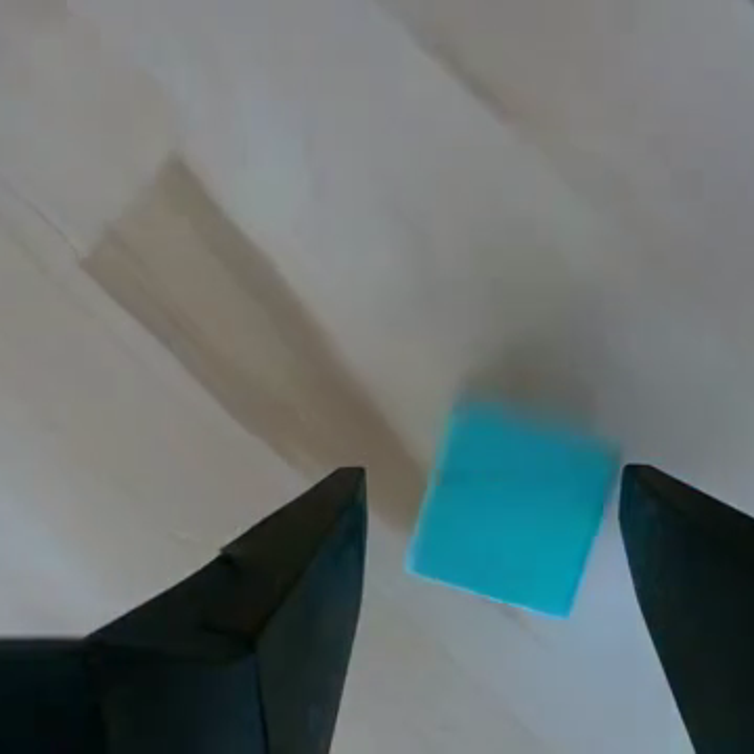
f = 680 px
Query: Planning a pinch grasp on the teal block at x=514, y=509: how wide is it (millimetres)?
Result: 31
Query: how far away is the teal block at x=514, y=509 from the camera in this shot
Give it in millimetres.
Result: 116
